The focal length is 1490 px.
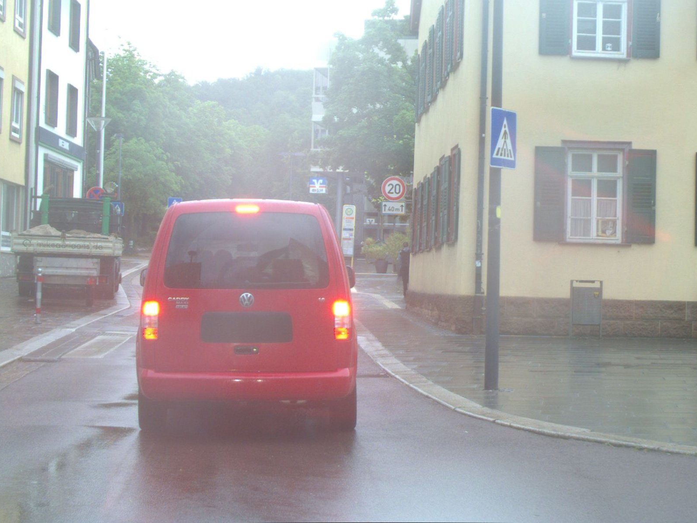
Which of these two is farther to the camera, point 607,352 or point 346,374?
point 607,352

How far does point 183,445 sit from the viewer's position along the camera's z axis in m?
11.2

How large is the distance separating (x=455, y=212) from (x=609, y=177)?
12.2 ft

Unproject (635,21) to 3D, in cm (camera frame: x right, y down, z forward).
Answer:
(473, -393, 2451)

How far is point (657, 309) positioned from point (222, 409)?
47.4ft

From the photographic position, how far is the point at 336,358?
11170 millimetres

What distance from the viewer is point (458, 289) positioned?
88.0 ft

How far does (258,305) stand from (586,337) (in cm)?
1390

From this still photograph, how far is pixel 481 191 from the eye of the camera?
24331 millimetres

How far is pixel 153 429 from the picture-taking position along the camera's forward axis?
11479mm

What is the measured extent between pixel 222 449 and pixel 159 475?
0.51m

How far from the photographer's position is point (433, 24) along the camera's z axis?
35.6 metres

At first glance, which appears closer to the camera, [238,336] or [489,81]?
[238,336]

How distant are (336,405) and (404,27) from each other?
32.1 metres

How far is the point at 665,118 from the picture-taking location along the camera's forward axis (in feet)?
80.2

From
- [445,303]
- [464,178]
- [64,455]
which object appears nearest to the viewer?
[64,455]

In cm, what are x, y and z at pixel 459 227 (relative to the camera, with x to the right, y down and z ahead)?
(199, -61, 2672)

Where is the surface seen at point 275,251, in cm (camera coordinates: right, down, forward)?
(-54, -8, 1107)

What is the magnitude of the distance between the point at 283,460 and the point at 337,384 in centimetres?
68

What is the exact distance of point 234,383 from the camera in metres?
11.0

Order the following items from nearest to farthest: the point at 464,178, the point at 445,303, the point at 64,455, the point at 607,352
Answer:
the point at 64,455
the point at 607,352
the point at 464,178
the point at 445,303

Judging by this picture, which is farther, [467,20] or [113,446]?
[467,20]

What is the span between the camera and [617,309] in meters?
24.2
